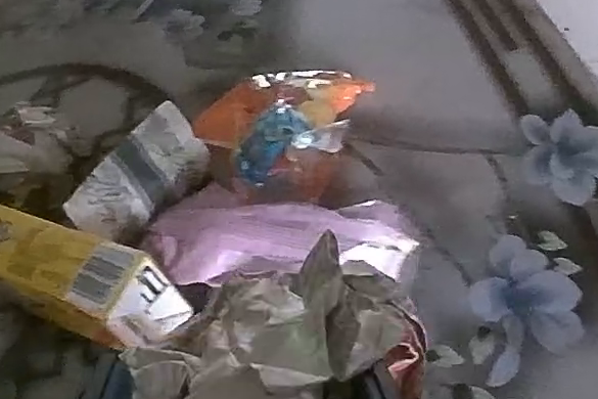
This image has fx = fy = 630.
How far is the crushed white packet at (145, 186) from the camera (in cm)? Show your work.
Actual size ~ 4.2 cm
Endpoints: (110, 150), (166, 207)
Size in pixels = sqrt((166 - 110)**2 + (207 - 150)**2) = 80 px
Distance from the camera = focal length * actual size / size in pixels = 630 * 4.2 / 80 = 33.1 cm
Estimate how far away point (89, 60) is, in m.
0.502
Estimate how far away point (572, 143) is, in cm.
30.9
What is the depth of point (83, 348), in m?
0.331
